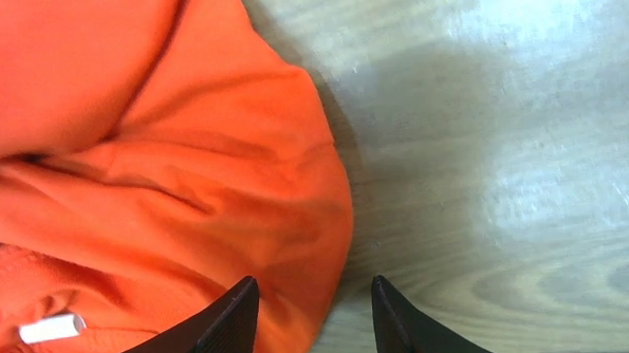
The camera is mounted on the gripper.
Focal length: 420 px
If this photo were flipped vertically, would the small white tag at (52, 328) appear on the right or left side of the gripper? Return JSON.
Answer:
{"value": "left"}
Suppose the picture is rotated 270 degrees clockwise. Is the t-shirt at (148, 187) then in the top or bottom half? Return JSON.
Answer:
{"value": "bottom"}
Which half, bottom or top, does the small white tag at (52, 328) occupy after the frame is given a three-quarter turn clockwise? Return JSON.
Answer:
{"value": "bottom"}
